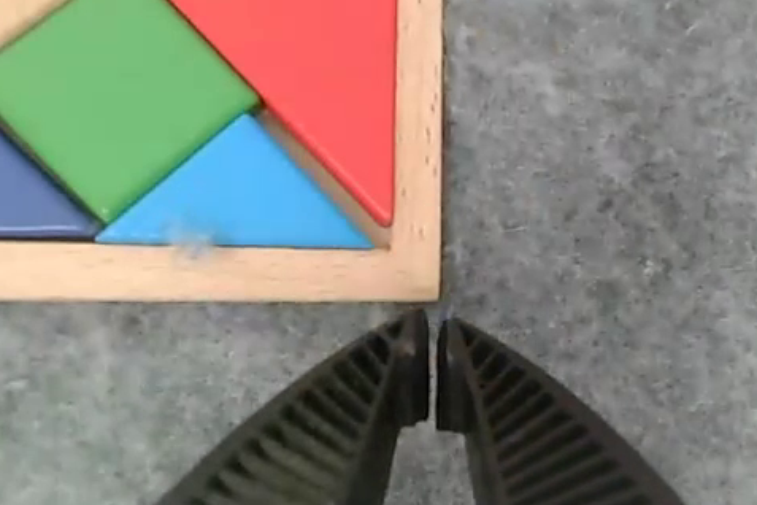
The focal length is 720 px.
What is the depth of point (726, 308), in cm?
15.0
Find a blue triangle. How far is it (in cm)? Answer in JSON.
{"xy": [238, 194], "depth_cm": 13.5}
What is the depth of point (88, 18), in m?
0.133
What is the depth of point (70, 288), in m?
0.128
